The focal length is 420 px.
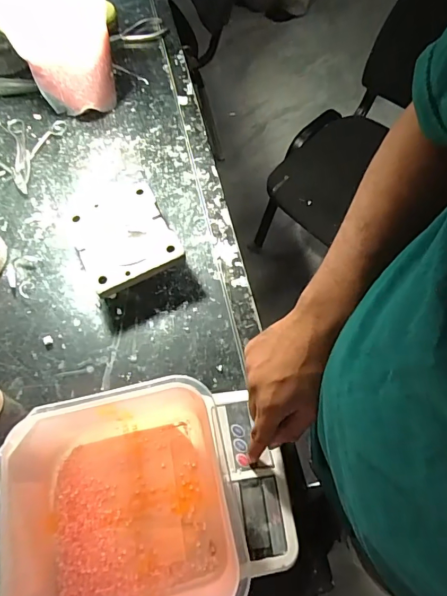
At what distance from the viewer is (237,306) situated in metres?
0.543

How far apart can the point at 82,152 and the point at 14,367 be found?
0.337 m

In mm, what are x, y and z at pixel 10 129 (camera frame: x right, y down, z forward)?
(-341, -273, 663)

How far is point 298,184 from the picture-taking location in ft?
3.499

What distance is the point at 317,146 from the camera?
3.738ft

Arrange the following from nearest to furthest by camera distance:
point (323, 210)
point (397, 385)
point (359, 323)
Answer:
point (397, 385), point (359, 323), point (323, 210)

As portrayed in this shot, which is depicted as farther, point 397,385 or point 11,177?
point 11,177

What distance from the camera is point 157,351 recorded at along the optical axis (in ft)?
1.690

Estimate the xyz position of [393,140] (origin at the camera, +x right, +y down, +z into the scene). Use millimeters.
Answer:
(149, -139, 356)

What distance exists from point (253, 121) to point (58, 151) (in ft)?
4.263

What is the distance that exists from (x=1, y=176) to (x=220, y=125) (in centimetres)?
125.2

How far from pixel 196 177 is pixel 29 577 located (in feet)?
1.638

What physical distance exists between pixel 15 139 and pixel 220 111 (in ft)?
4.017

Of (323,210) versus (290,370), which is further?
(323,210)

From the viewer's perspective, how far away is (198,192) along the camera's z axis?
0.618 metres

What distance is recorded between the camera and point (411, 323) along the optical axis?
0.237m

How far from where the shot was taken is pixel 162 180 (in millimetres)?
623

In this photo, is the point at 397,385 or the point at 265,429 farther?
the point at 265,429

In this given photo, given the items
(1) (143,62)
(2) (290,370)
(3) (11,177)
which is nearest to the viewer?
(2) (290,370)

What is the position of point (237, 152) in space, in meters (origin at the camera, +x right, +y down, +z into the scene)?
(0.062, -0.622, 1.740)

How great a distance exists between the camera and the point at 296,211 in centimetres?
104.3

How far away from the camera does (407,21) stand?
3.425 feet

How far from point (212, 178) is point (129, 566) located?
48.5cm
